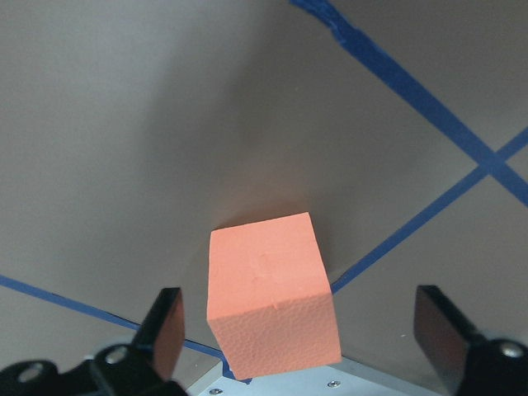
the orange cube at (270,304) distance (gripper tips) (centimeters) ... 3
